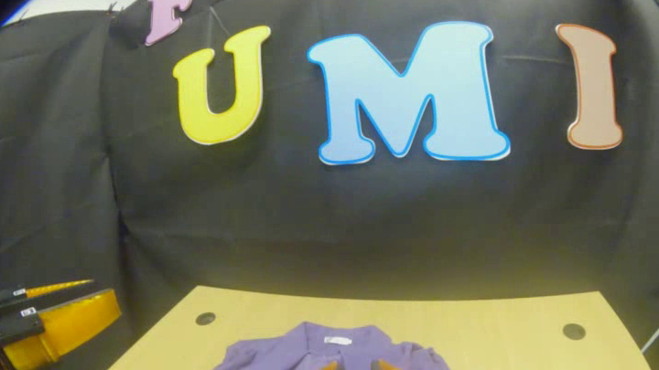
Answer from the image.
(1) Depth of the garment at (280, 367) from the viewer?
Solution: Approx. 44.8 cm.
